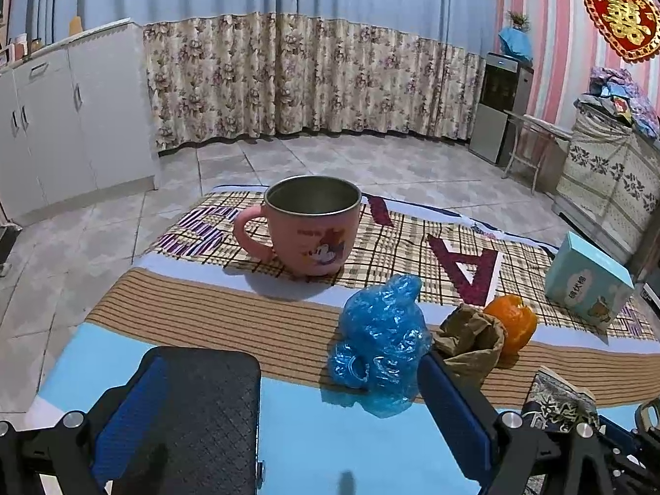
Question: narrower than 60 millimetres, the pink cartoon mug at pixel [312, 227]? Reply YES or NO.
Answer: NO.

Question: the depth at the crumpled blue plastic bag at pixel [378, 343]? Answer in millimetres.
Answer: The depth is 171 millimetres.

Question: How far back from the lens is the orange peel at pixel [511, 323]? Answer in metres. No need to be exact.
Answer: The depth is 0.18 metres.

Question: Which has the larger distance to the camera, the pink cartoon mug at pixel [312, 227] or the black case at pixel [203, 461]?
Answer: The pink cartoon mug, it's more distant.

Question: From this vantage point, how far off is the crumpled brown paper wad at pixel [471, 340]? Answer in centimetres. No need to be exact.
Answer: It's roughly 18 centimetres from the lens.

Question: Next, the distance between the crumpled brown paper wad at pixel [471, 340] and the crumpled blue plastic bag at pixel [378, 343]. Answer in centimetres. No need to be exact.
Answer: Around 7 centimetres, point to point.

